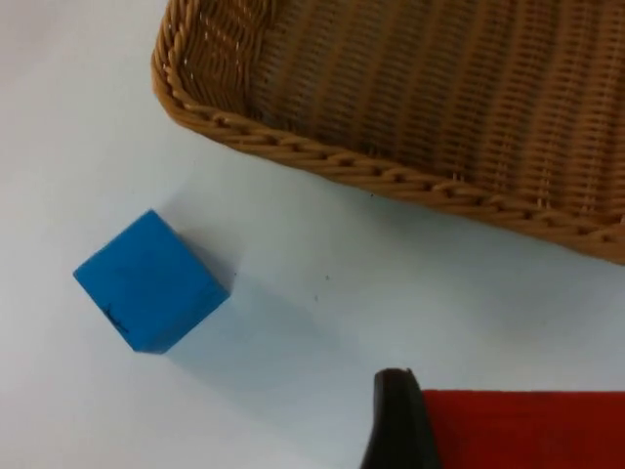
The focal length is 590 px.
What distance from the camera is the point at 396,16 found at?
34.9cm

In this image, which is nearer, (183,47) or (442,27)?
(183,47)

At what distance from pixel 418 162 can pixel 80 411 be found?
0.227 m

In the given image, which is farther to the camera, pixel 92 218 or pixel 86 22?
pixel 86 22

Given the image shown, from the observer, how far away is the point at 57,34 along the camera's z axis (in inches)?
14.27

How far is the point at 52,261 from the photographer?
0.336m

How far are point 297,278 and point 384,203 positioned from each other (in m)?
0.066

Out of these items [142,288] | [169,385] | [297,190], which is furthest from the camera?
[297,190]

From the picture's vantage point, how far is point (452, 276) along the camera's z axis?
0.332 meters

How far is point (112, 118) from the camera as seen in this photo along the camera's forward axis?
1.154 ft

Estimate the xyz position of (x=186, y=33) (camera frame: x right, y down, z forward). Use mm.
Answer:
(-61, -106, 292)

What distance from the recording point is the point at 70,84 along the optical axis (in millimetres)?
356

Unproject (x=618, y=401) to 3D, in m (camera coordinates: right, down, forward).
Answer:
(0.055, 0.027, 0.107)

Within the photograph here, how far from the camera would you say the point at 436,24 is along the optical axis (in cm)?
34.8

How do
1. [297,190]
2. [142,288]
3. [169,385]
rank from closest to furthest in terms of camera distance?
1. [142,288]
2. [169,385]
3. [297,190]

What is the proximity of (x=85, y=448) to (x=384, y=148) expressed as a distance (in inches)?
8.98

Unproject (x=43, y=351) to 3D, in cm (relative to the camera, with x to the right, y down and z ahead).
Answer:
(-14.5, 5.4, 32.6)

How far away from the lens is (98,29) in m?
0.363

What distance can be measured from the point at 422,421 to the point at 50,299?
28.6cm

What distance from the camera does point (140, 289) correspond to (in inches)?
11.12

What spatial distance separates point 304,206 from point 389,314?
0.077 m

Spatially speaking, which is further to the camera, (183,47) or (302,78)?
(302,78)

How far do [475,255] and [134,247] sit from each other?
7.20 inches
